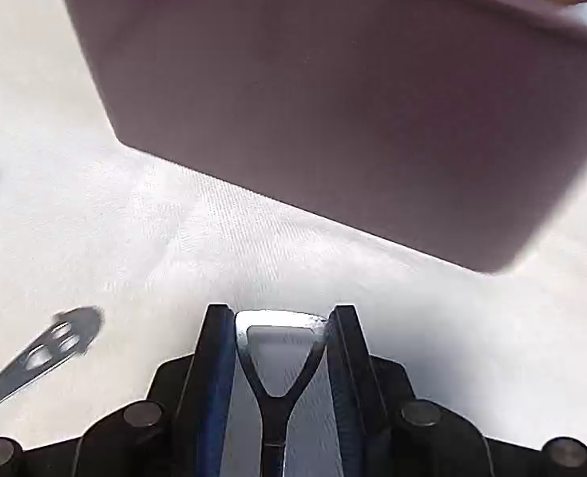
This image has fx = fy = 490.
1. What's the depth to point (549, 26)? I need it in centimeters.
About 8.3 centimeters
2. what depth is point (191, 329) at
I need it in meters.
About 0.152 meters
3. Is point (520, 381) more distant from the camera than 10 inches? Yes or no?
No
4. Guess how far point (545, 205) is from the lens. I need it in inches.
About 4.9 inches
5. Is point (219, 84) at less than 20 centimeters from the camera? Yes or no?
Yes
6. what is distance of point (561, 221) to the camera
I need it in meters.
About 0.177 meters
